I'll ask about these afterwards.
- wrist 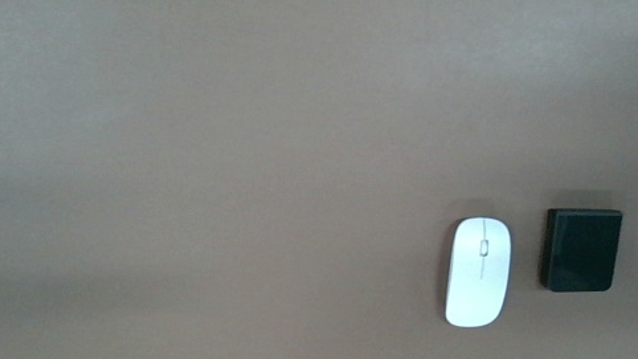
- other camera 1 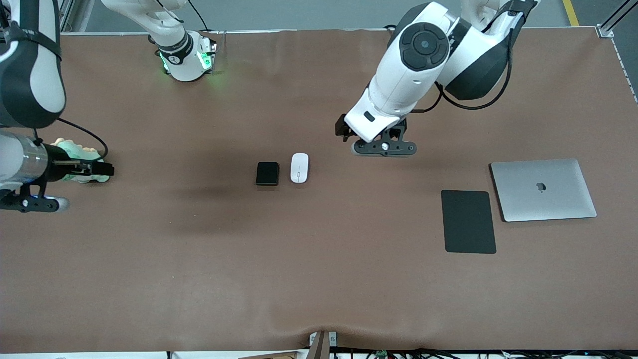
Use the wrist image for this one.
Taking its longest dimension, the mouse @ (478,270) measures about 110 millimeters.
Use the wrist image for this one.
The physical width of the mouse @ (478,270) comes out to 60 millimeters.
